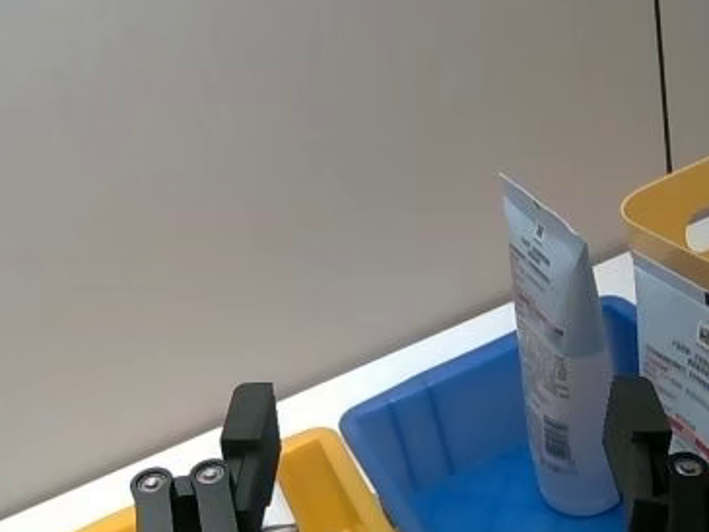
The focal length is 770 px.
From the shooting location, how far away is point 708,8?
0.573m

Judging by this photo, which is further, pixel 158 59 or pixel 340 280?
pixel 340 280

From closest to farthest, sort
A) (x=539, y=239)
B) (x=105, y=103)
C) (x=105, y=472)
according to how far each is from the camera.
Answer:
(x=539, y=239) → (x=105, y=103) → (x=105, y=472)

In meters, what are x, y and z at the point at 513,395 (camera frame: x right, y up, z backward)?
(0.092, -0.074, -0.431)

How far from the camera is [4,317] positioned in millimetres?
455

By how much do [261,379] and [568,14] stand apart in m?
0.332

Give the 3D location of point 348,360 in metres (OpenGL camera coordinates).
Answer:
(-0.004, -0.070, -0.563)

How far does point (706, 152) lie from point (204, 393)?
449 millimetres

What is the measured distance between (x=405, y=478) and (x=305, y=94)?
0.774ft

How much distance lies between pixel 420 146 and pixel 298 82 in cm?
9.9

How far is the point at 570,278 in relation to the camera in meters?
0.307

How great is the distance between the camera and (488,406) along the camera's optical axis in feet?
1.409

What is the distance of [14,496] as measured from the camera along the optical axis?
50.3cm

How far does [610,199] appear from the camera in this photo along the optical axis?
0.607 meters

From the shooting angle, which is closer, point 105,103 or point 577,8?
point 105,103

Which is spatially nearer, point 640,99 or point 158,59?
point 158,59

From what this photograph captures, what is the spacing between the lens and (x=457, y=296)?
582mm

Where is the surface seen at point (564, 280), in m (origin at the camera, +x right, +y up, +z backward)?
(0.086, -0.006, -0.309)

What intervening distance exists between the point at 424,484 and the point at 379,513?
0.095 m

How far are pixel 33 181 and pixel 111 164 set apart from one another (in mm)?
41

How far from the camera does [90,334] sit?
0.479 meters

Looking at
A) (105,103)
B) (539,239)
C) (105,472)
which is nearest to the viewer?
(539,239)

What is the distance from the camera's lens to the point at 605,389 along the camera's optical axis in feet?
1.120
